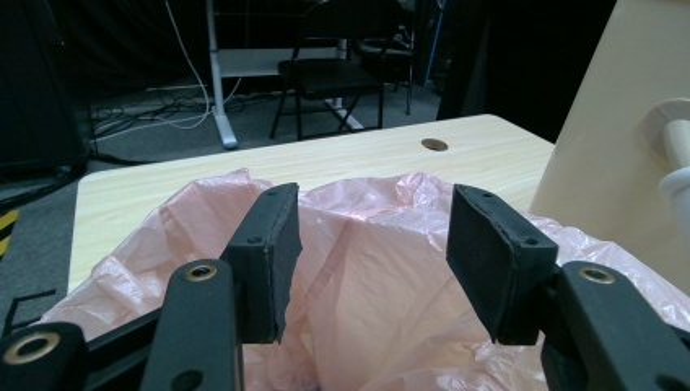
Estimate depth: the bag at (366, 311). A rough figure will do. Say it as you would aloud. one hundred eighty-three millimetres
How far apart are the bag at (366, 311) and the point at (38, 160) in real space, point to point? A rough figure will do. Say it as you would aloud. one thousand seven hundred twenty-one millimetres
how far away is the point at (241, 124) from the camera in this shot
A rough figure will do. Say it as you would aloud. two thousand seventy millimetres
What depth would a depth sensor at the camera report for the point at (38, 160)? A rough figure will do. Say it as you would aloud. one thousand three hundred eighty-one millimetres
